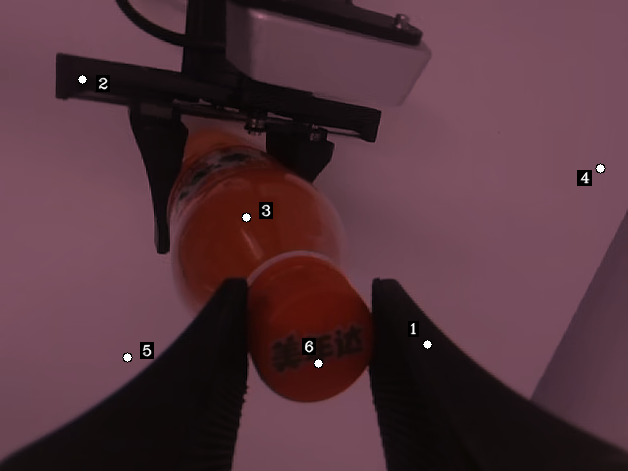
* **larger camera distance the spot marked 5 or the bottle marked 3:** the spot marked 5
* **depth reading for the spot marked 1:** 3.4 in
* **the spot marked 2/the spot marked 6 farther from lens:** the spot marked 2
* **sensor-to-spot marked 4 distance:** 16.7 in
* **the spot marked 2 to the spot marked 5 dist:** 8.3 in
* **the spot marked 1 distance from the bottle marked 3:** 3.0 in
